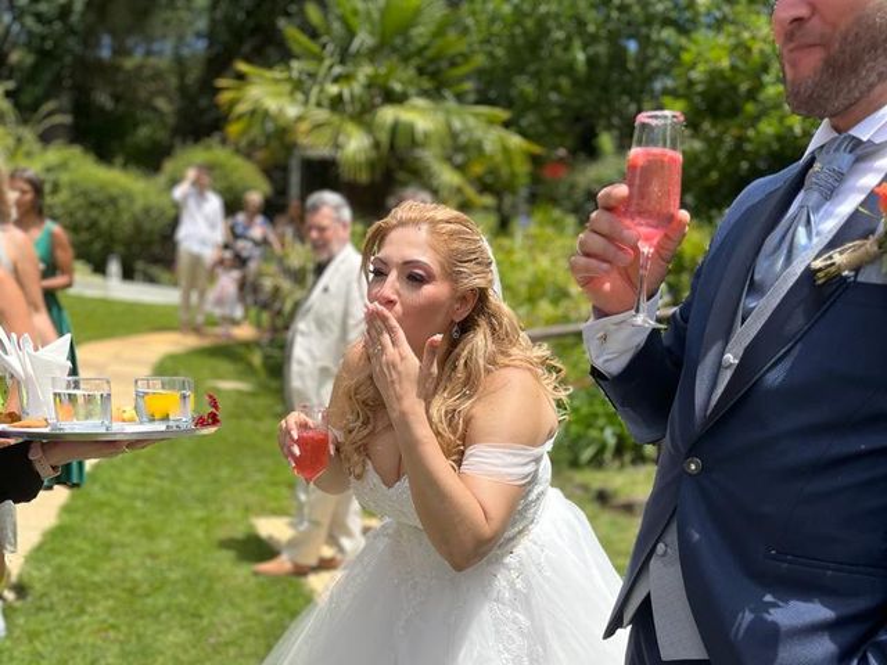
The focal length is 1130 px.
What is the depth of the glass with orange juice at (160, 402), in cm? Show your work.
Edge pixels: (134, 402), (193, 402)
Real size ~ 14.2 cm
Apparent size = 193 - 134 = 59 px
Distance = focal length * real size / apparent size = 1130 * 14.2 / 59 = 272.0 cm
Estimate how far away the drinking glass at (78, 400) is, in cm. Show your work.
Edge pixels: (53, 404), (111, 404)
Real size ~ 13.7 cm
Apparent size = 111 - 53 = 58 px
Distance = focal length * real size / apparent size = 1130 * 13.7 / 58 = 266.9 cm
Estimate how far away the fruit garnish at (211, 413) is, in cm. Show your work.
Edge pixels: (213, 393), (197, 428)
Real size ~ 9.3 cm
Apparent size = sqrt((213 - 197)**2 + (428 - 393)**2) = 38 px
Distance = focal length * real size / apparent size = 1130 * 9.3 / 38 = 276.6 cm
